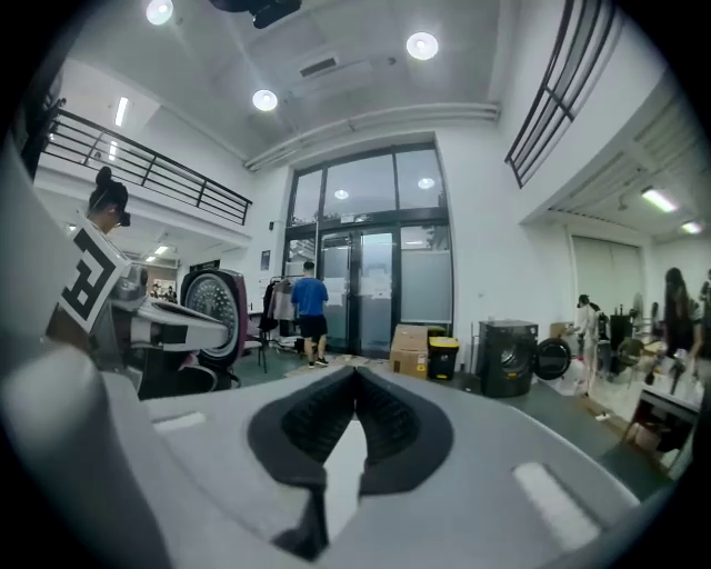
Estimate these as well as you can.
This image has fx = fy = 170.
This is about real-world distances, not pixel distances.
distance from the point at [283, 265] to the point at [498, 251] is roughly 4.13 metres
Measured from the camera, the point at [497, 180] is 2.09 metres away.
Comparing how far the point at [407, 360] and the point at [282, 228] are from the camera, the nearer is the point at [407, 360].
